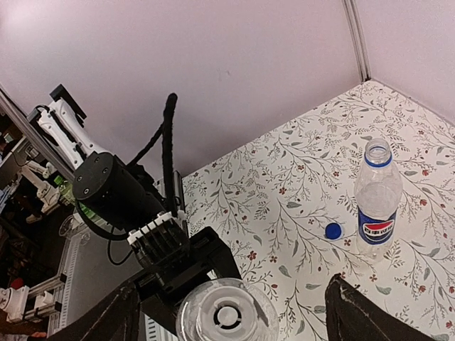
State the position of the Pepsi bottle relative to the fingertips of the gripper as x, y, z values in cm, with the camera axes being x right, y down, z forward. 16.1, -3.1, 13.5
